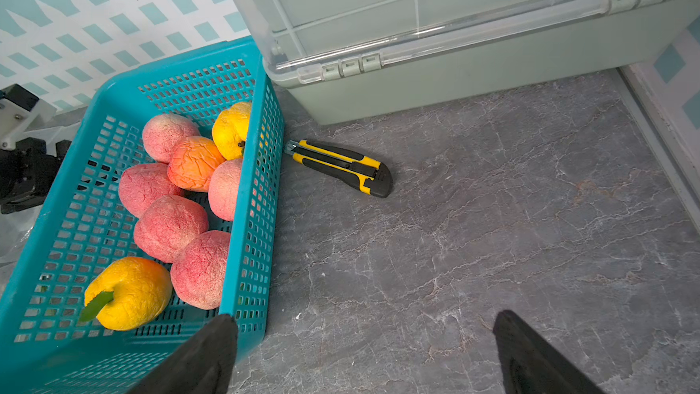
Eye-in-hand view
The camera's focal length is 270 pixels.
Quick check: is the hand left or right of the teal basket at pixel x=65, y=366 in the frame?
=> Right.
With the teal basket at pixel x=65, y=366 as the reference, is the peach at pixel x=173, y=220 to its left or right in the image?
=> Right.
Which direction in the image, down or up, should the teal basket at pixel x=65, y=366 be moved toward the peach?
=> Up.
